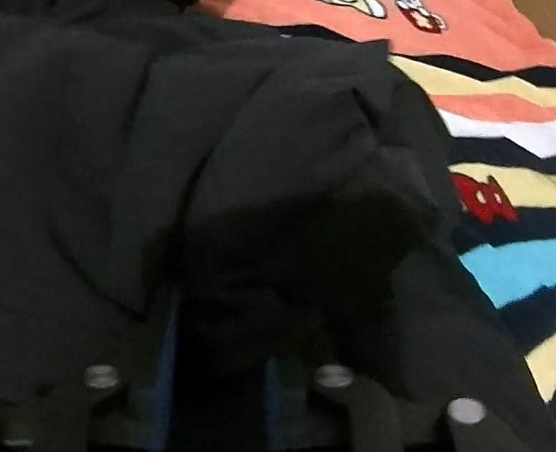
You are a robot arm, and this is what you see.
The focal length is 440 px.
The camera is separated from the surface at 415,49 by 47.3 cm.
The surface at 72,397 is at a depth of 7.0 cm.
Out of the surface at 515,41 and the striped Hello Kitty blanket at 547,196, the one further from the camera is the surface at 515,41.
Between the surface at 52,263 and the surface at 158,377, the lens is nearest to the surface at 158,377.
